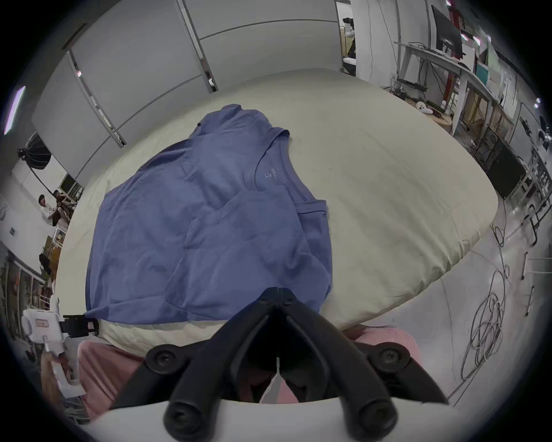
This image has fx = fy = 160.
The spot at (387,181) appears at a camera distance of 22 cm.
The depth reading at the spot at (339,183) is 23 cm.
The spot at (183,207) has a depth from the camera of 27 cm.
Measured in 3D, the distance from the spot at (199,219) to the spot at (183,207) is 6 cm.
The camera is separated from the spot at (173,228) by 25 cm.
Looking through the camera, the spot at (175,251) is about 23 cm away.
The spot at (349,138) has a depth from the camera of 28 cm.
